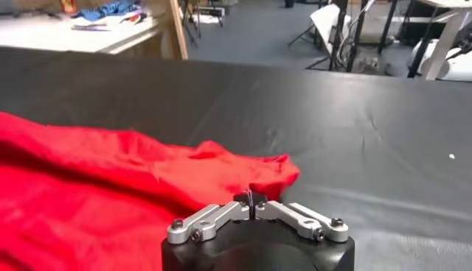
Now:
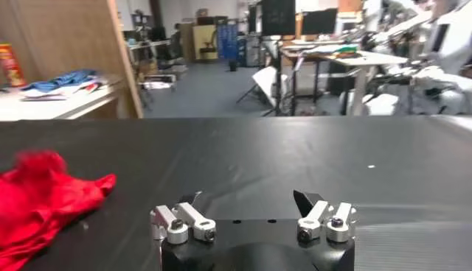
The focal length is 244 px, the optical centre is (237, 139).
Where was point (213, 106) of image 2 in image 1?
[262, 47]
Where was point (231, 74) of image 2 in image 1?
[286, 10]
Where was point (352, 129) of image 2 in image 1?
[430, 100]
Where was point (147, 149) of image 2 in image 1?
[180, 96]
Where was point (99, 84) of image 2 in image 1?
[142, 15]
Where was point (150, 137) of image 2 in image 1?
[186, 82]
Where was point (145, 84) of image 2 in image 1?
[194, 17]
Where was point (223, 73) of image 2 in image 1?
[277, 9]
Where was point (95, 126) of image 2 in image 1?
[133, 64]
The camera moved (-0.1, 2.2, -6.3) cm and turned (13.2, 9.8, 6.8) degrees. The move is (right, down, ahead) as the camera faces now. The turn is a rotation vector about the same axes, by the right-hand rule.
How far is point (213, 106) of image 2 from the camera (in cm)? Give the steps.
In image 1: (262, 47)
Lens distortion: small
With the camera's turn undone = (262, 47) rotated by (-13.2, -9.8, -6.8) degrees = (213, 107)
Disparity in y = 107 - 106 = 1 px, too small to triangulate
Estimated depth: about 340.4 cm
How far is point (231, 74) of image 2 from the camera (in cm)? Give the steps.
In image 1: (286, 10)
Lens distortion: small
With the camera's turn undone = (286, 10) rotated by (-13.2, -9.8, -6.8) degrees = (230, 74)
Disparity in x = 230 - 231 = -1 px, too small to triangulate
Estimated depth: about 533.1 cm
